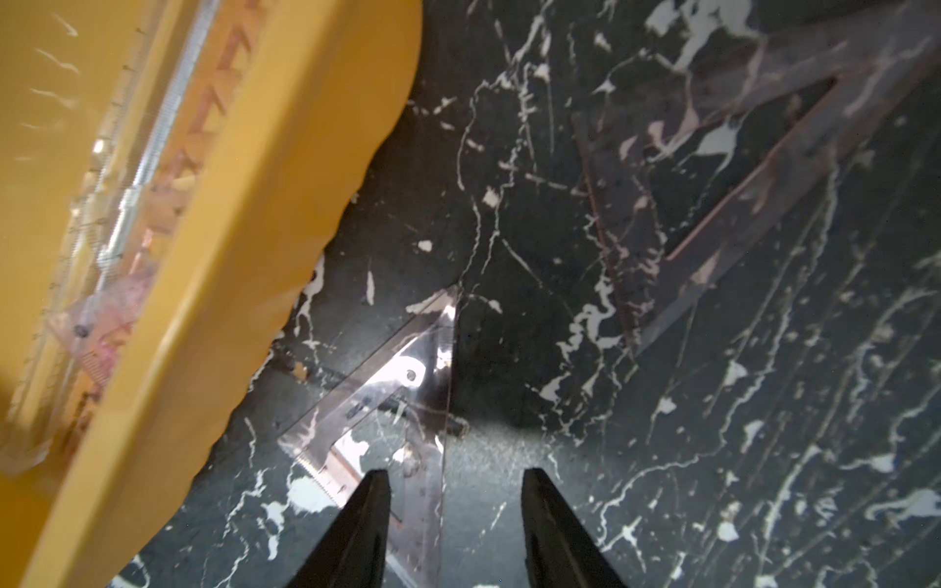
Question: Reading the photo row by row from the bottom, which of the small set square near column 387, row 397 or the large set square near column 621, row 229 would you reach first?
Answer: The small set square

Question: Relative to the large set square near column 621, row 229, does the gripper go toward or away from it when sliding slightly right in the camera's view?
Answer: Toward

